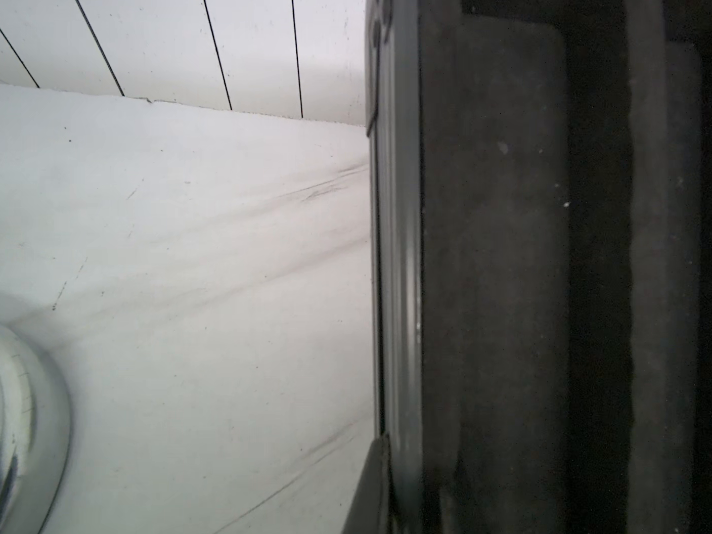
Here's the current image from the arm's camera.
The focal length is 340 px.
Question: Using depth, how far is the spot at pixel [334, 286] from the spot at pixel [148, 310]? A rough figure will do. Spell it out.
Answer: Ten centimetres.

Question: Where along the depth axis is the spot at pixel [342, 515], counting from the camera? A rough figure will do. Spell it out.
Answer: Fifteen centimetres.

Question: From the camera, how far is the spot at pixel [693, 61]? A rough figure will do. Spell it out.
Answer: Eight centimetres.

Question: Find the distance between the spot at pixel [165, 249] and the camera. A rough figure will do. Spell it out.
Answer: Twenty-two centimetres.

